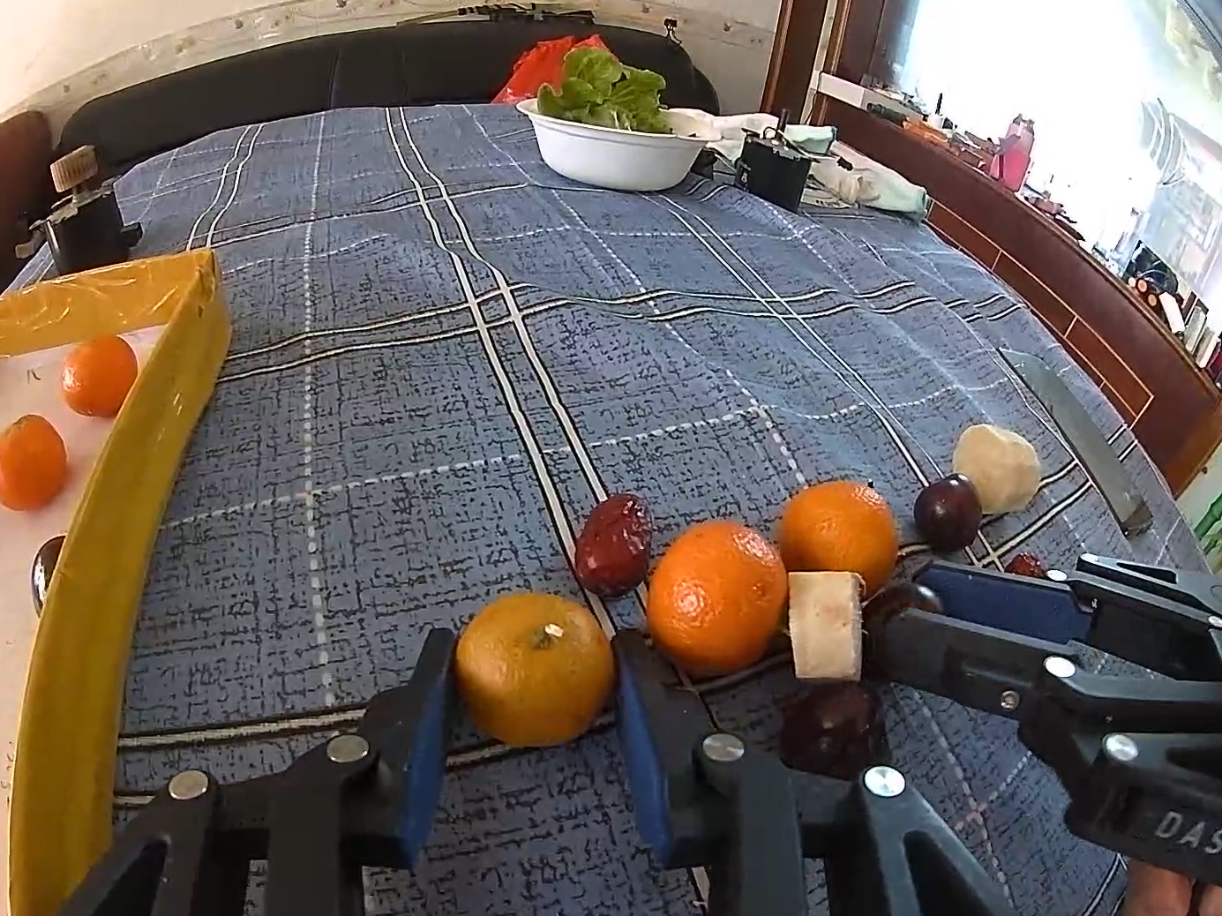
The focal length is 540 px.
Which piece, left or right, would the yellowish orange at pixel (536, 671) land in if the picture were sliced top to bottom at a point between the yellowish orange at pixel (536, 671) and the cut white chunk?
left
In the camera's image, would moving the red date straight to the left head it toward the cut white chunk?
no
